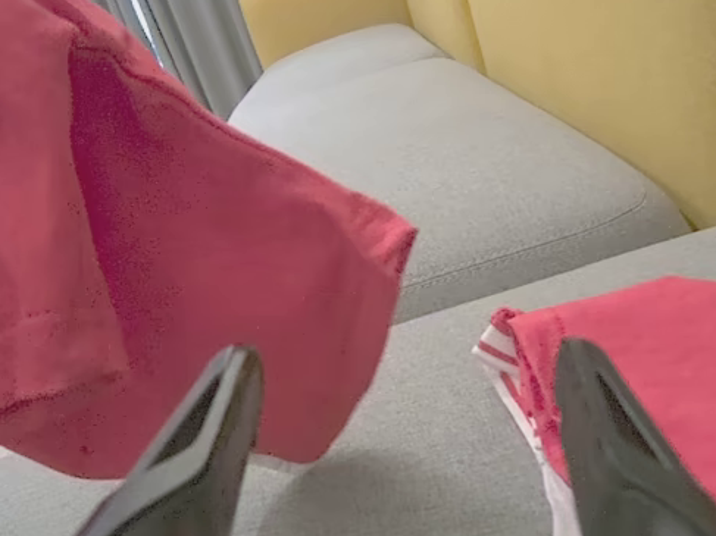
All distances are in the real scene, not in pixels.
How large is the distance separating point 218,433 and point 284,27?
110.62 inches

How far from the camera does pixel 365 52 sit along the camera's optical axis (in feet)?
6.411

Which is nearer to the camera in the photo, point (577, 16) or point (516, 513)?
point (516, 513)

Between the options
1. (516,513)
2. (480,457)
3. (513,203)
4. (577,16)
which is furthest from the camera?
(577,16)

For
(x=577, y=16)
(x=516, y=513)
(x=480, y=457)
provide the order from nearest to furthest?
(x=516, y=513) < (x=480, y=457) < (x=577, y=16)

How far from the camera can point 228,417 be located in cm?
9.4

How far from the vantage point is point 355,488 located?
0.937 feet

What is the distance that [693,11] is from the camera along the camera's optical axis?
21.09 inches

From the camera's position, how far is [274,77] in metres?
2.134

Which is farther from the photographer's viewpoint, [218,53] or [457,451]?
[218,53]

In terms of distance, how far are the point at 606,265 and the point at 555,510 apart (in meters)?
0.237

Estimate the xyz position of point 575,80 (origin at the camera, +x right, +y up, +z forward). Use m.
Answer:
(0.258, 0.223, 0.857)

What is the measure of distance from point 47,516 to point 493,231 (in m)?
0.383

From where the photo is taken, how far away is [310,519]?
27.6 cm

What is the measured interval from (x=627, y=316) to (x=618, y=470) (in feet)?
0.622

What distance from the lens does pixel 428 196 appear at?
2.167 feet

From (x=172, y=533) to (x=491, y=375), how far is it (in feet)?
0.796

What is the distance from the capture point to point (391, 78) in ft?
4.392

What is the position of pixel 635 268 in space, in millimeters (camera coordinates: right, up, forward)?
(162, 0, 413)

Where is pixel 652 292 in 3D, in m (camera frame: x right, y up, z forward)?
(0.108, -0.009, 0.261)

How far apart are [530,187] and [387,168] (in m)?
0.181

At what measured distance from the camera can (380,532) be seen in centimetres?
25.7
